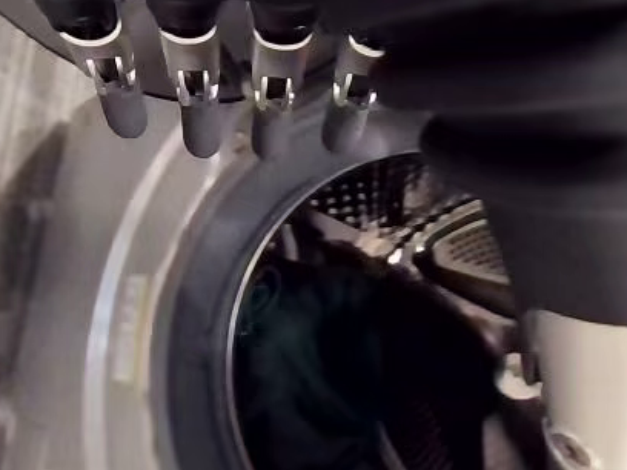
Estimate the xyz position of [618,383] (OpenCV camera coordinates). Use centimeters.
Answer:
(6.4, 3.1, 10.2)

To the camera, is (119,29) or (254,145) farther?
(254,145)

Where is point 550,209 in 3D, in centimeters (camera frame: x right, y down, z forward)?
(3.4, -0.4, 6.7)

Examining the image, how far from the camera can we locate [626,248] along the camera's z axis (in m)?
0.075

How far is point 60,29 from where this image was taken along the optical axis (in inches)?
4.22

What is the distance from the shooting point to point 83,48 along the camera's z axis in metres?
0.117

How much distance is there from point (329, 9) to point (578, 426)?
4.41 inches

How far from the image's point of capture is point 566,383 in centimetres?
11.0

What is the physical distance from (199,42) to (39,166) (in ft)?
1.700

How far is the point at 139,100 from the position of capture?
5.77 inches

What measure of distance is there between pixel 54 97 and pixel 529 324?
0.622 m

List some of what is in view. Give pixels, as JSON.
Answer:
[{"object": "drum", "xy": [404, 355]}]

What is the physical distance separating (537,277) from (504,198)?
2.5 cm

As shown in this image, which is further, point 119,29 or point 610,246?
point 119,29

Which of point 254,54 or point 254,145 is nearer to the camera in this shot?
point 254,54

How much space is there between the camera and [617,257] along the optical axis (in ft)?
0.254

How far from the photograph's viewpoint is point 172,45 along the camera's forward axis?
0.126 m

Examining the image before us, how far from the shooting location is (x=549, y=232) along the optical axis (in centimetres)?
7.3
